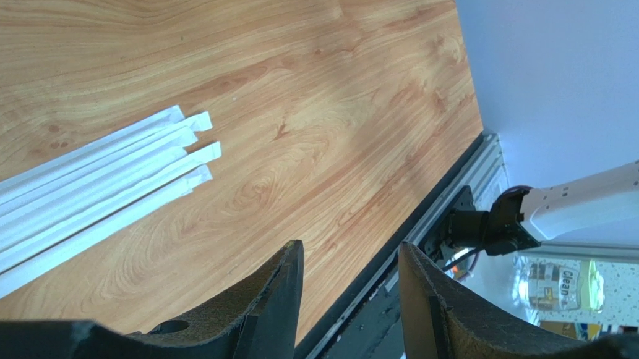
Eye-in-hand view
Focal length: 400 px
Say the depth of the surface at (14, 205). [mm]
259 mm.
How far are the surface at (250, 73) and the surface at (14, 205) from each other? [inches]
8.5 in.
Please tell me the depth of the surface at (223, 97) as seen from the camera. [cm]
37.2 cm.
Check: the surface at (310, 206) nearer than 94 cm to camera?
Yes.
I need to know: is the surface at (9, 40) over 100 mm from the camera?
Yes.
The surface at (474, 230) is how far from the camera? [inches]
24.4 in.
